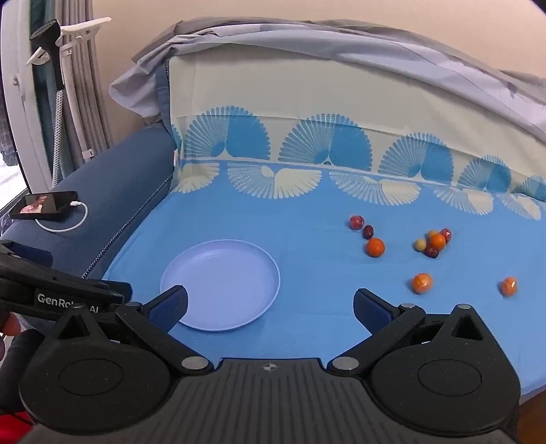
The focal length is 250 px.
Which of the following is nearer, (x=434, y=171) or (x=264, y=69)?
(x=264, y=69)

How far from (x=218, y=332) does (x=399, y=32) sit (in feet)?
3.101

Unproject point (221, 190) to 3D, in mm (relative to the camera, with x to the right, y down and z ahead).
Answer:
(-136, -104, 685)

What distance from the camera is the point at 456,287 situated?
0.383m

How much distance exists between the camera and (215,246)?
47.8 cm

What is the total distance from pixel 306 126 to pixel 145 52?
1.889 feet

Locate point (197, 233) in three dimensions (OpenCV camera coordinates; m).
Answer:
(-0.162, 0.010, 0.541)

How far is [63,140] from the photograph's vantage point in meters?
0.675

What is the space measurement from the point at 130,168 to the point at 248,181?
1.074 ft

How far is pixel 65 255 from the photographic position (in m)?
0.325

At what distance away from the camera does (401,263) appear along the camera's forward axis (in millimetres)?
452

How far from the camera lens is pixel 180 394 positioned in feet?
0.145

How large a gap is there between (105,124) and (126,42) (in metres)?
0.385

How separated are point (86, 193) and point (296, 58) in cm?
62.5

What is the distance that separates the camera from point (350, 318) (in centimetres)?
36.3

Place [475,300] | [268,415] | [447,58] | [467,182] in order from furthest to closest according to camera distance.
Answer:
1. [467,182]
2. [447,58]
3. [475,300]
4. [268,415]

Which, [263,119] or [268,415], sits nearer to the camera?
[268,415]

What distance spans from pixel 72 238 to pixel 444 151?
0.977 meters

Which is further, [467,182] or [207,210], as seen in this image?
[467,182]

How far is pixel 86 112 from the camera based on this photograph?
767 mm

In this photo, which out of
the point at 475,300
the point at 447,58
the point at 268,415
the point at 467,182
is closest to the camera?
the point at 268,415

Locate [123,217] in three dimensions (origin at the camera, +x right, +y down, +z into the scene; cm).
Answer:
(-32.7, -2.5, 49.6)

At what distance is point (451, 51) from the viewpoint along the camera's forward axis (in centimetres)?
52.1
